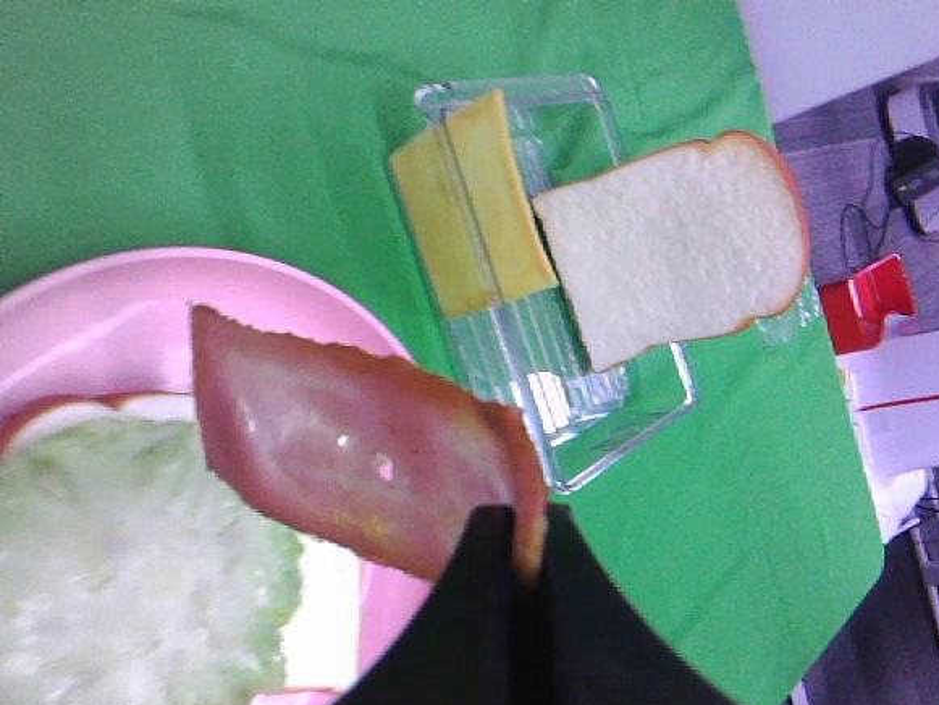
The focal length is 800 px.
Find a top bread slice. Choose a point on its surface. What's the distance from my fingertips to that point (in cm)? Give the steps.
Where the fingertips would meet: pixel (514, 562), depth ≈ 12.1 cm
Top bread slice: pixel (676, 246), depth ≈ 41.4 cm
Ahead = object depth - fingertip depth = 41.4 - 12.1 = 29.3 cm
Right of the fingertips ≈ 8.4 cm
Down from the fingertips ≈ -8.7 cm
Distance = sqrt(ahead^2 + right^2 + down^2) = sqrt(29.3^2 + 8.4^2 + (-8.7)^2) = 31.7 cm
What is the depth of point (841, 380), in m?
0.703
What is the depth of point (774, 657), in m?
0.546
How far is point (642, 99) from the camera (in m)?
0.559
